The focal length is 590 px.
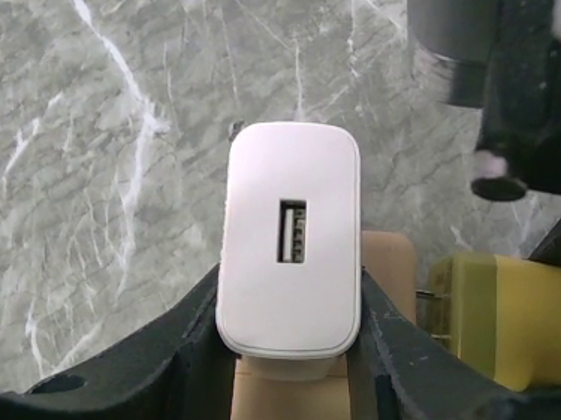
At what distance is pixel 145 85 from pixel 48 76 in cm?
4.6

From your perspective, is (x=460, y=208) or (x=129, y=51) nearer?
(x=460, y=208)

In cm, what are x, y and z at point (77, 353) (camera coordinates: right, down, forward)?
(-7.6, 5.4, 22.5)

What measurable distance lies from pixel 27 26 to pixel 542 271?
25.1 cm

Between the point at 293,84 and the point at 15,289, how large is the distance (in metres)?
0.142

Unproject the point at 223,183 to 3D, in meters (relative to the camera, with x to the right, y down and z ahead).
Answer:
(-0.023, -0.011, 0.244)

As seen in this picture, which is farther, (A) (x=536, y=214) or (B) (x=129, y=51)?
(B) (x=129, y=51)

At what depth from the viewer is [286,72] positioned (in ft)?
0.856

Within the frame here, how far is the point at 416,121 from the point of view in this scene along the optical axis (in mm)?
246

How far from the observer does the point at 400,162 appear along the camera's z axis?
24.0 cm

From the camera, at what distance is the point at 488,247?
0.223 m

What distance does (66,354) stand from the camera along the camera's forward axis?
0.225 m

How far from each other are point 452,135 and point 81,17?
0.181 m

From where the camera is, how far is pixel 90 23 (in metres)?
0.281

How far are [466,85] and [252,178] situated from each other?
0.056 m

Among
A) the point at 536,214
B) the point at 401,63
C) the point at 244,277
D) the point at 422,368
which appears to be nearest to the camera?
the point at 422,368

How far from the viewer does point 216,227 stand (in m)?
0.237

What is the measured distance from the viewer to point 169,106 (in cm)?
26.0

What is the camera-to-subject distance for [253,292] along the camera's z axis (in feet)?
0.356

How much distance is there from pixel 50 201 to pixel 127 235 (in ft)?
0.125

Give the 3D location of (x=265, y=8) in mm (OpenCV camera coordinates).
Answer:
(-7, -95, 275)

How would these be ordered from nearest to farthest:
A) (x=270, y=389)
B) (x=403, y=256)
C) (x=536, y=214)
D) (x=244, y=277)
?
(x=244, y=277) < (x=270, y=389) < (x=403, y=256) < (x=536, y=214)

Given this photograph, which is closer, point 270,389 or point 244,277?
point 244,277
